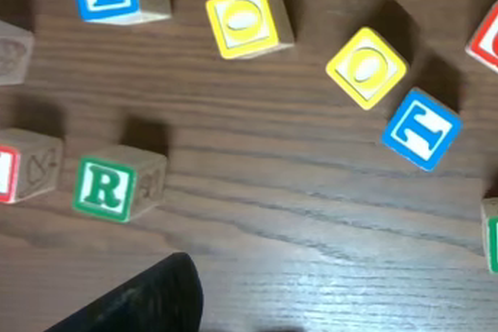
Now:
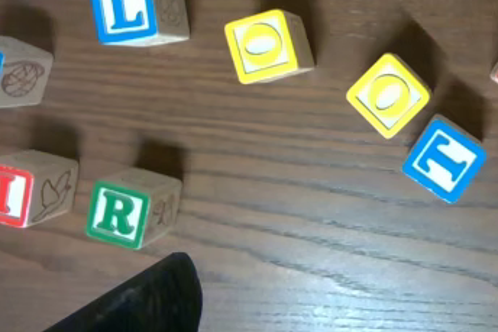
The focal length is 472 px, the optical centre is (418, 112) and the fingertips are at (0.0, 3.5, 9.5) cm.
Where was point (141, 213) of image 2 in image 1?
[128, 187]
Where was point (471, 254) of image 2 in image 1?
[448, 222]
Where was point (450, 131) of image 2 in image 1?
[427, 102]
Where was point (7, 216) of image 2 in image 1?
out of view
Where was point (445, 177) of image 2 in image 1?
[422, 146]
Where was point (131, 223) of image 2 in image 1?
[117, 197]
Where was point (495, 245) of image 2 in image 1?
[472, 213]
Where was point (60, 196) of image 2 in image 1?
[45, 173]
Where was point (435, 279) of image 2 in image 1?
[414, 246]
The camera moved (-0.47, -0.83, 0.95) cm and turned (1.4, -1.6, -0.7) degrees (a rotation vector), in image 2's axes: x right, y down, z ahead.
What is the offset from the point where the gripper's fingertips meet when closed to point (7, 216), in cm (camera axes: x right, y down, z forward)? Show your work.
In image 1: out of view, so can't triangulate
Depth by eye ~ 23.6 cm
Right of the camera ~ -20.8 cm
Down from the camera ~ 5.3 cm
Offset = (right, down, depth) - fingertips = (-20.8, 5.3, 23.6) - (0.0, 3.5, 9.5) = (-20.8, 1.8, 14.1) cm
Between the fingers? no
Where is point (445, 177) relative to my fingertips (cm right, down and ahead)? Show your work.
In image 1: (422, 146)
Lens distortion: small
Corrected for the turn = (422, 146) rotated by (-1.4, 1.6, 0.7) degrees = (435, 158)
Parallax in y = 158 - 177 = -19 px
Pixels from centre = 158 - 112 = 46 px
Depth = (focal length * move down - pixels from centre * move ahead) / parallax = (472 * (-0.83) - 46 * 0.95) / (-19) = (-391.76 - 43.7) / (-19) = -435.46 / (-19) = 22.9 cm
Right of the camera = (x - centre x) * depth / focal length = (445 - 418) * 22.9 / 472 = 1.3 cm
Down from the camera = (y - centre y) * depth / focal length = (177 - 112) * 22.9 / 472 = 3.2 cm
Offset = (right, down, depth) - fingertips = (1.3, 3.2, 22.9) - (0.0, 3.5, 9.5) = (1.3, -0.3, 13.4) cm
Between the fingers? no
